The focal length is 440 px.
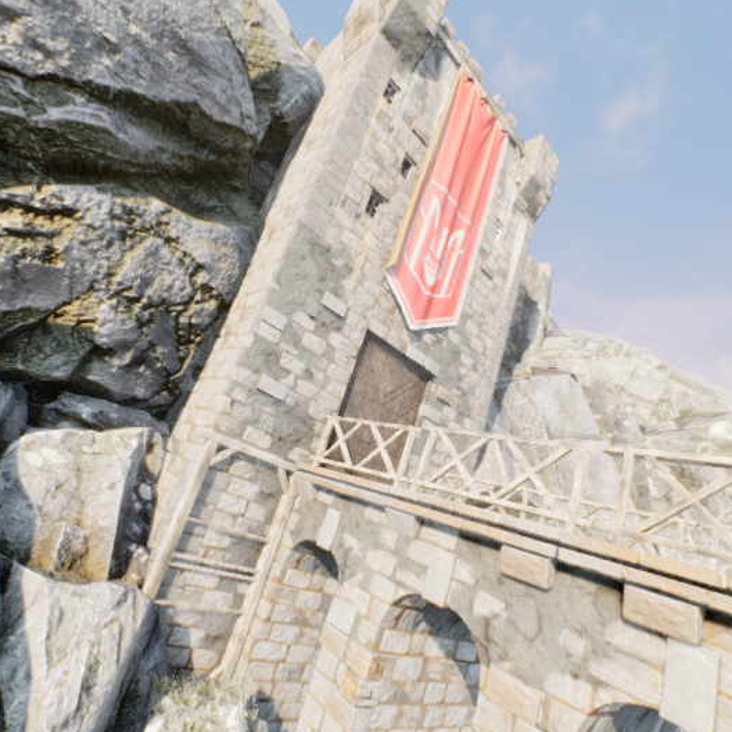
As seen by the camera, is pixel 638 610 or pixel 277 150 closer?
pixel 638 610

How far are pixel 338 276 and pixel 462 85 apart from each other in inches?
333

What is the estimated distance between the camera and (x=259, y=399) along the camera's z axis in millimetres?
9747

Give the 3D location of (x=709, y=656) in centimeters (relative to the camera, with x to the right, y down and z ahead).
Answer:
(329, 280, 448)

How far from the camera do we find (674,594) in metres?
4.68

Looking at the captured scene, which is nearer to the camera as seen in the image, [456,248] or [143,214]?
[143,214]

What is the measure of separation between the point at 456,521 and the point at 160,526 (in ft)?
19.3

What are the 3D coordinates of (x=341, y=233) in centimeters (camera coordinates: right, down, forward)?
(-66, -340, 1145)

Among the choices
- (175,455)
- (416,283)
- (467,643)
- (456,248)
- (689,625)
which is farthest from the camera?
(456,248)

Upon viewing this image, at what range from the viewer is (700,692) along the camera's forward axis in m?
4.40

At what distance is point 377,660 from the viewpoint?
23.2 ft

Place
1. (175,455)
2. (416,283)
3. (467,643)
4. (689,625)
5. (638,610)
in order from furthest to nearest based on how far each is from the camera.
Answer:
(416,283) → (175,455) → (467,643) → (638,610) → (689,625)

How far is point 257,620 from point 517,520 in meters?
6.26

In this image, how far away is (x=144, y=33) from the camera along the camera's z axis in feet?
28.0

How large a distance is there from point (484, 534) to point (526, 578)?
2.43ft

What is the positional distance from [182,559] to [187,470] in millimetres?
1710

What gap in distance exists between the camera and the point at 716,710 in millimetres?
4341

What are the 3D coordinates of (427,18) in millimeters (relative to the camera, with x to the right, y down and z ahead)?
(1738, -10076, 13166)

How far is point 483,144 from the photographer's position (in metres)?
15.6

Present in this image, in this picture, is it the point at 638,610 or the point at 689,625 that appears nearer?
the point at 689,625

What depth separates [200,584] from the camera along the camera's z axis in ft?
28.6

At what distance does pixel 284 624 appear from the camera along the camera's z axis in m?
9.38

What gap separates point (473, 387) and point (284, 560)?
27.8 feet
